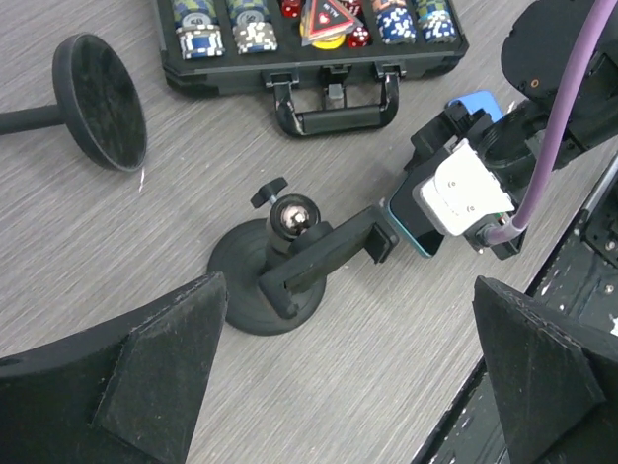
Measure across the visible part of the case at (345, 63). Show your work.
Real span ≈ 32.2 cm
Endpoints: (162, 63), (457, 63)
Apparent span = 457 − 162 = 295 px
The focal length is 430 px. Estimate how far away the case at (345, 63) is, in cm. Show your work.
Distance from the camera = focal length × real span ÷ apparent span = 430 × 32.2 ÷ 295 = 46.9 cm
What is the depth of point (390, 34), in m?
0.456
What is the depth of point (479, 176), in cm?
27.9
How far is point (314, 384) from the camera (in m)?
0.402
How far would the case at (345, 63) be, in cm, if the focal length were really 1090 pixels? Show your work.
Distance from the camera = focal length × real span ÷ apparent span = 1090 × 32.2 ÷ 295 = 119.0 cm
